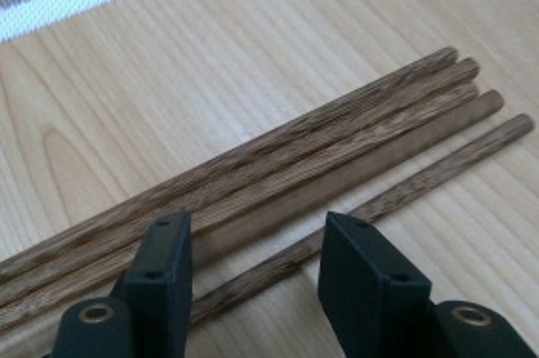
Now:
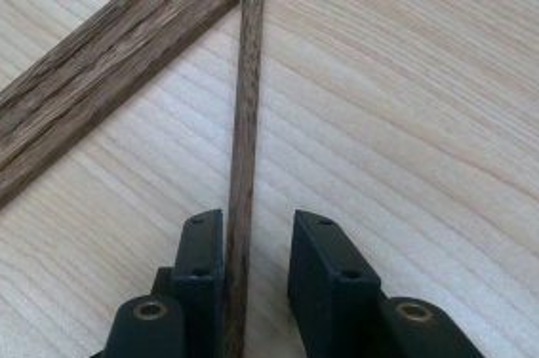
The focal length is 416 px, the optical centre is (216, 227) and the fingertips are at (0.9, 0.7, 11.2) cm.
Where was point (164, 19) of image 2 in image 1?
[425, 114]
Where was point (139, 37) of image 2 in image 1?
[399, 124]
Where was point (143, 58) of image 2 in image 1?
[400, 146]
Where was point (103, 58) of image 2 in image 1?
[361, 134]
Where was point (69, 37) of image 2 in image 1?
[329, 105]
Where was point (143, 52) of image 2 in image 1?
[401, 140]
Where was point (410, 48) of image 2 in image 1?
out of view
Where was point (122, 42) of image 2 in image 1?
[381, 125]
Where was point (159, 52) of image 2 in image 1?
[417, 144]
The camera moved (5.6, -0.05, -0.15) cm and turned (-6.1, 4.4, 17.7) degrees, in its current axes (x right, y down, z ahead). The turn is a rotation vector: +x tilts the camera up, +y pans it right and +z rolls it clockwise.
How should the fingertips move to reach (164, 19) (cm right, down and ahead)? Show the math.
Match in image 1: (425, 114)
Lens distortion: small
Without the rotation = (425, 114) rotated by (6.1, -4.4, -17.7) degrees = (344, 15)
Disparity in x = 344 - 164 = 180 px
Pixels from centre = 344 - 216 = 128 px
Depth = (focal length × move right - pixels from centre × move ahead) / disparity = (416 × 5.6 - 128 × (-0.15)) / 180 = (2329.6 - (-19.2)) / 180 = 2348.8 / 180 = 13.0 cm
Right of the camera = (x - centre x) × depth / focal length = (164 - 216) × 13.0 / 416 = -1.6 cm
Down from the camera = (y - centre y) × depth / focal length = (19 - 227) × 13.0 / 416 = -6.5 cm
From the fingertips = (right, down, depth) - fingertips = (-1.6, -6.5, 13.0) - (0.9, 0.7, 11.2) = (-2.5, -7.2, 1.8) cm
Between the fingers? no
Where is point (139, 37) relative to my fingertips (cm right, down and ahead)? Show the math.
Match in image 1: (399, 124)
Lens distortion: small
Without the rotation = (399, 124) rotated by (6.1, -4.4, -17.7) degrees = (322, 32)
Disparity in x = 322 - 139 = 183 px
Pixels from centre = 322 - 216 = 106 px
Depth = (focal length × move right - pixels from centre × move ahead) / disparity = (416 × 5.6 - 106 × (-0.15)) / 183 = (2329.6 - (-15.9)) / 183 = 2345.5 / 183 = 12.8 cm
Right of the camera = (x - centre x) × depth / focal length = (139 - 216) × 12.8 / 416 = -2.4 cm
Down from the camera = (y - centre y) × depth / focal length = (37 - 227) × 12.8 / 416 = -5.8 cm
From the fingertips = (right, down, depth) - fingertips = (-2.4, -5.8, 12.8) - (0.9, 0.7, 11.2) = (-3.3, -6.5, 1.6) cm
Between the fingers? no
